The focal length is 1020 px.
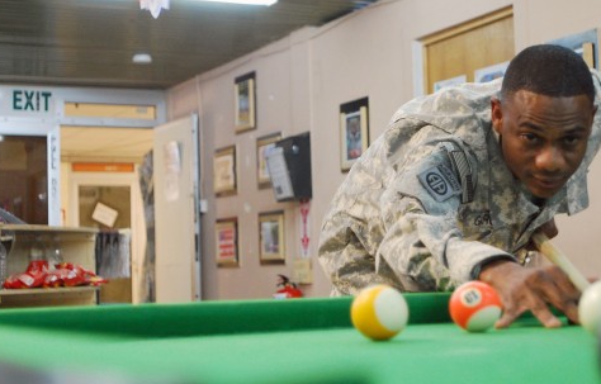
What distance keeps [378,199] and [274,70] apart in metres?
6.17

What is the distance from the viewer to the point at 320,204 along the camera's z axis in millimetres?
8467

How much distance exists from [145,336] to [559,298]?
79cm

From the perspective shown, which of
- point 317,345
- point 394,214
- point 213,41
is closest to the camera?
point 317,345

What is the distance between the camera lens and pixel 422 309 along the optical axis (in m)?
2.14

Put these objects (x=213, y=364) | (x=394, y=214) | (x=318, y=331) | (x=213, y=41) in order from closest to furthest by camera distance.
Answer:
(x=213, y=364), (x=318, y=331), (x=394, y=214), (x=213, y=41)

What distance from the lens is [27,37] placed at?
28.9ft

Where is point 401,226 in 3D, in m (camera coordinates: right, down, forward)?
(0.26, 0.09, 2.60)

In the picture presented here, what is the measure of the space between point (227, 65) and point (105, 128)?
7.66 feet

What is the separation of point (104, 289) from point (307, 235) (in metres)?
7.14

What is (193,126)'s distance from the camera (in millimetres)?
10625

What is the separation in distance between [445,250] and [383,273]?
0.60 m

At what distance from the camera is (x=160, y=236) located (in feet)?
36.8

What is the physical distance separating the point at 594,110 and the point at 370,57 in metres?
5.08

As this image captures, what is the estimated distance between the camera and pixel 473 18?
6.64m

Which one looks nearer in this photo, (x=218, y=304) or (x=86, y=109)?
(x=218, y=304)

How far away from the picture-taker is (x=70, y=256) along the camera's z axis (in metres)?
7.88

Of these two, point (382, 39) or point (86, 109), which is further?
point (86, 109)

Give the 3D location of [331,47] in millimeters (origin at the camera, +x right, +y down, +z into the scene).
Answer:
(257, -1196, 8463)

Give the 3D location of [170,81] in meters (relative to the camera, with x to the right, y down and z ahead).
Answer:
(-1.40, -1.19, 11.07)

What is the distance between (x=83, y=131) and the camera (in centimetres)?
1315

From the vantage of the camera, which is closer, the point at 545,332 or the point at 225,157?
the point at 545,332

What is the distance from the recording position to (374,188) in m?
3.30
